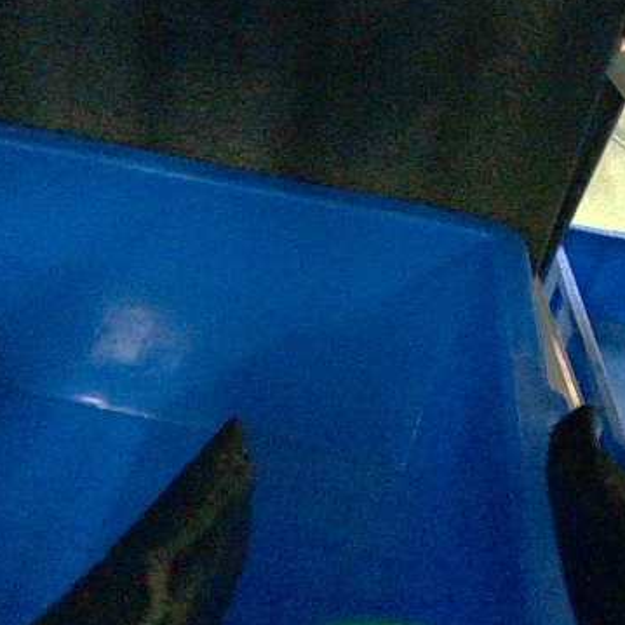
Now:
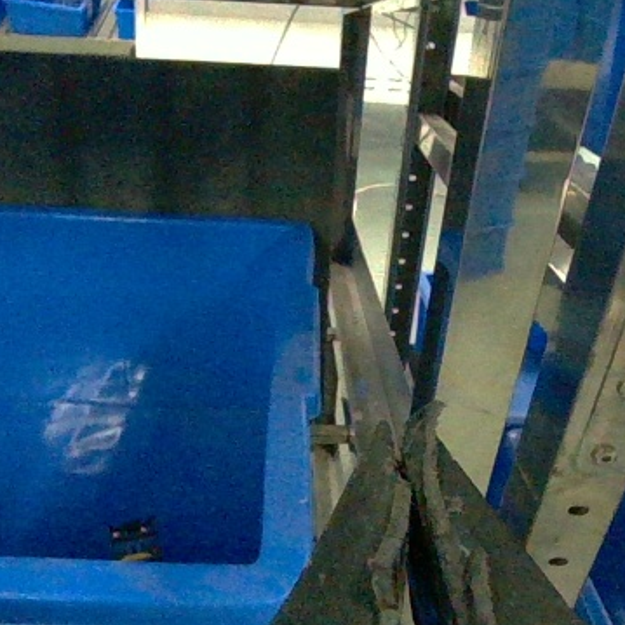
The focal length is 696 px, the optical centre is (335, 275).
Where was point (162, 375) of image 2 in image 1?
[255, 398]
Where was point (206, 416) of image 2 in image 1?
[308, 464]
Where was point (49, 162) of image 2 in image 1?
[124, 76]
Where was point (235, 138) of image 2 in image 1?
[426, 76]
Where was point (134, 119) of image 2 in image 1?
[266, 23]
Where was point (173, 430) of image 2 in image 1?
[261, 482]
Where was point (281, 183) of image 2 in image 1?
[484, 158]
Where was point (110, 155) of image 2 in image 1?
[220, 78]
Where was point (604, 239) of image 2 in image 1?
out of view
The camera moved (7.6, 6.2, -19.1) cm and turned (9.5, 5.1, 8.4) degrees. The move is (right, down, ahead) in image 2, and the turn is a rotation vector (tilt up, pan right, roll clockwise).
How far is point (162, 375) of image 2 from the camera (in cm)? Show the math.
Same point in image 1: (255, 398)
Lens distortion: small
Without the rotation = (255, 398) rotated by (-9.5, -5.1, -8.4) degrees = (215, 540)
Disparity in y = 540 - 375 = 165 px
Pixels from centre = 540 - 275 = 265 px
Depth = (focal length × move down - pixels from centre × move ahead) / disparity = (696 × 6.2 - 265 × (-19.1)) / 165 = (4315.2 - (-5061.5)) / 165 = 9376.7 / 165 = 56.8 cm
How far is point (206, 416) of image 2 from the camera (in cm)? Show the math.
Same point in image 1: (308, 464)
Lens distortion: small
Without the rotation = (308, 464) rotated by (-9.5, -5.1, -8.4) degrees = (281, 603)
Disparity in y = 603 - 416 = 187 px
Pixels from centre = 603 - 275 = 328 px
Depth = (focal length × move down - pixels from centre × move ahead) / disparity = (696 × 6.2 - 328 × (-19.1)) / 187 = (4315.2 - (-6264.8)) / 187 = 10580 / 187 = 56.6 cm
